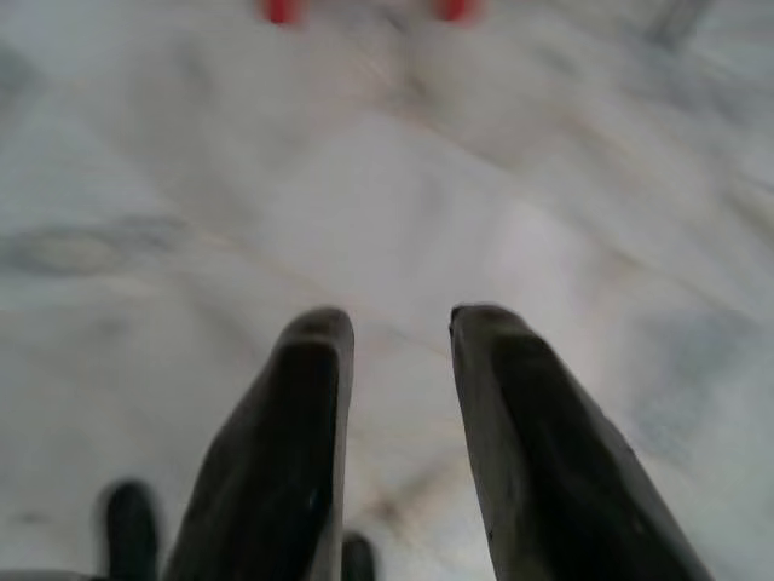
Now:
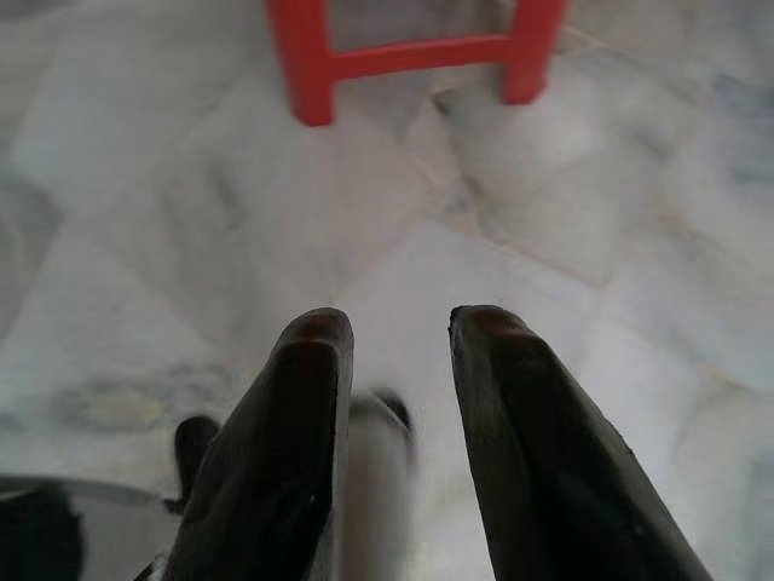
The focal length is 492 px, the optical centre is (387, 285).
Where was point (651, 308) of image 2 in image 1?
[561, 192]
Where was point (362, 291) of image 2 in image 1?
[311, 161]
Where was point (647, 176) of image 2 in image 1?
[562, 89]
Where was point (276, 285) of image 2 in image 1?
[235, 151]
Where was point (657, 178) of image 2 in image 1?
[570, 92]
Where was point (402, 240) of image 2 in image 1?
[350, 122]
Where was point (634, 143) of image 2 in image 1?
[552, 64]
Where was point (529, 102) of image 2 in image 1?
[466, 23]
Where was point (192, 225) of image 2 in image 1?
[164, 100]
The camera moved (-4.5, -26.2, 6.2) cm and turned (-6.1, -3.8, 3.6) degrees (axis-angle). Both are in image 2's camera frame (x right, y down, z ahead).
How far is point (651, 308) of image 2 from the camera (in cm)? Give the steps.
Same point in image 1: (561, 192)
Lens distortion: small
With the camera's turn undone = (561, 192) rotated by (6.1, 3.8, -3.6) degrees = (596, 121)
Shift in y = 121 − 308 = -187 px
Pixels from centre = 121 − 285 = -164 px
Depth = (focal length × move down − pixels from centre × move ahead) ÷ shift = (492 × (-26.2) − (-164) × 6.2) ÷ (-187) = (-12890.4 − (-1016.8)) ÷ (-187) = -11873.6 ÷ (-187) = 63.5 cm
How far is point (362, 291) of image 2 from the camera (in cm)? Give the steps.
Same point in image 1: (311, 161)
Lens distortion: small
With the camera's turn undone = (311, 161) rotated by (6.1, 3.8, -3.6) degrees = (333, 109)
Shift in y = 109 − 291 = -182 px
Pixels from centre = 109 − 285 = -176 px
Depth = (focal length × move down − pixels from centre × move ahead) ÷ shift = (492 × (-26.2) − (-176) × 6.2) ÷ (-182) = (-12890.4 − (-1091.2)) ÷ (-182) = -11799.2 ÷ (-182) = 64.8 cm
